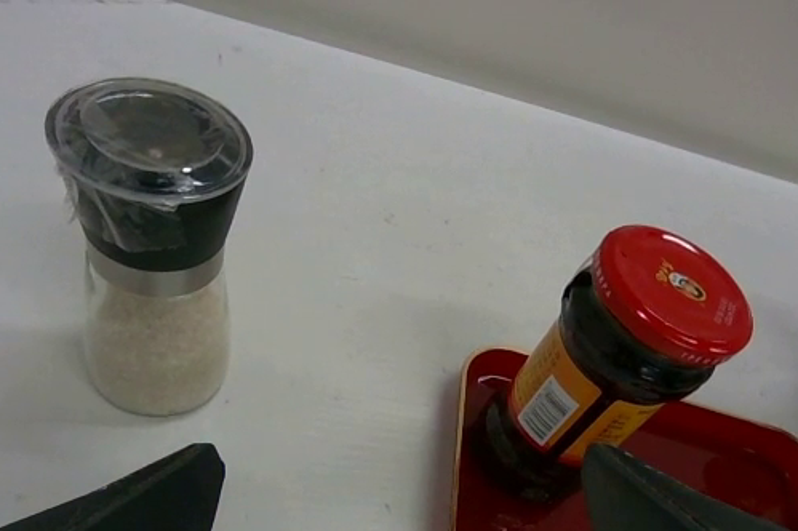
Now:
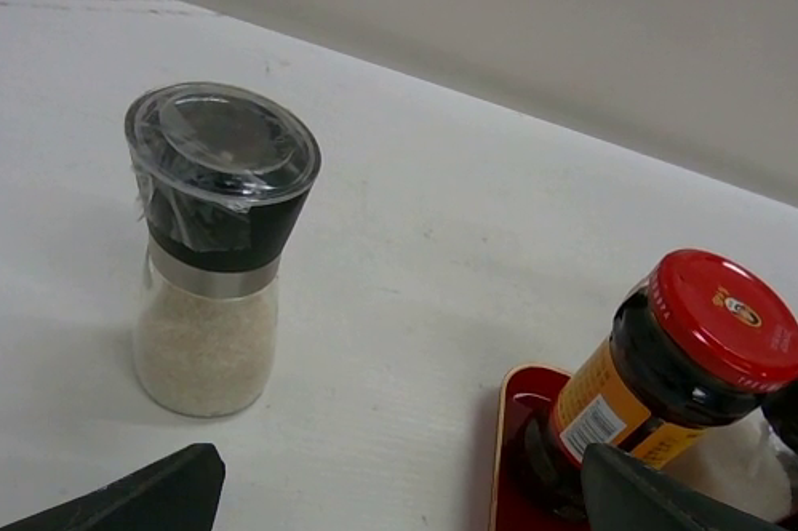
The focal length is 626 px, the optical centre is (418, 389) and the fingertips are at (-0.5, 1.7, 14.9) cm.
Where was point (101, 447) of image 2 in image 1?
[58, 450]
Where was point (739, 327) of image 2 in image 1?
[683, 301]
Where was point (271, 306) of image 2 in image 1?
[221, 300]
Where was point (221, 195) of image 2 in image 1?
[147, 195]
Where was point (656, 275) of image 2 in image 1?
[599, 254]
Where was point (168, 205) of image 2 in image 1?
[95, 207]
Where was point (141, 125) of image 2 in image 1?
[62, 126]
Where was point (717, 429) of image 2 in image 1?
[667, 404]
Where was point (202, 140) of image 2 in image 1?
[126, 138]
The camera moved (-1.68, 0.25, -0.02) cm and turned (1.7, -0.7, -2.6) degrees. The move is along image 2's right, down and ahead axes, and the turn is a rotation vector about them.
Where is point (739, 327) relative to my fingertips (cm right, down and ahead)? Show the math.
Same point in image 1: (683, 301)
Lens distortion: small
Corrected for the turn = (683, 301) rotated by (-1.7, 0.7, 2.6) degrees = (694, 332)
Disparity in x = 694 - 739 = -45 px
Pixels from centre = 694 - 418 = 276 px
Depth = (focal length * move right - pixels from centre * move ahead) / disparity = (626 * (-1.68) - 276 * (-0.02)) / (-45) = (-1051.68 - (-5.52)) / (-45) = -1046.16 / (-45) = 23.2 cm
Right of the camera ≈ 12.1 cm
Down from the camera ≈ -2.3 cm
From the fingertips = (right, down, depth) - fingertips = (12.1, -2.3, 23.2) - (-0.5, 1.7, 14.9) = (12.6, -4.0, 8.3) cm
Would the fingertips close on that exact spot? no
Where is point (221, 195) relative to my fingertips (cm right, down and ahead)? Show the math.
Same point in image 1: (147, 195)
Lens distortion: small
Corrected for the turn = (147, 195) rotated by (-1.7, 0.7, 2.6) degrees = (167, 204)
Disparity in x = 167 - 221 = -54 px
Pixels from centre = 167 - 418 = -251 px
Depth = (focal length * move right - pixels from centre * move ahead) / disparity = (626 * (-1.68) - (-251) * (-0.02)) / (-54) = (-1051.68 - 5.02) / (-54) = -1056.7 / (-54) = 19.6 cm
Right of the camera = (x - centre x) * depth / focal length = (221 - 418) * 19.6 / 626 = -6.2 cm
Down from the camera = (y - centre y) * depth / focal length = (195 - 389) * 19.6 / 626 = -6.1 cm
From the fingertips = (right, down, depth) - fingertips = (-6.2, -6.1, 19.6) - (-0.5, 1.7, 14.9) = (-5.7, -7.8, 4.7) cm
Would the fingertips close on that exact spot? no
